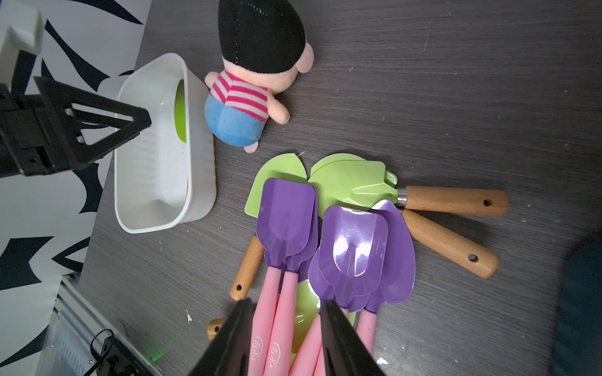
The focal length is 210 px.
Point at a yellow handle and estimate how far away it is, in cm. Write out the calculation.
Location: (461, 249)
Edge pixels: (441, 254), (453, 232)
Apparent size = sqrt((453 - 441)**2 + (254 - 232)**2) = 25 px
Actual size ~ 2.1 cm
Distance from the camera = focal length * actual size / apparent size = 210 * 2.1 / 25 = 17.6 cm
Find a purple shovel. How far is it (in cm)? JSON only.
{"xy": [396, 286], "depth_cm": 21.3}
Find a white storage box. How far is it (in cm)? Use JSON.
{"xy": [164, 167], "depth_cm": 39.1}
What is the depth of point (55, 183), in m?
0.45
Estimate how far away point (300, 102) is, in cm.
29.5
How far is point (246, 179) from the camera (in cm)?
31.9
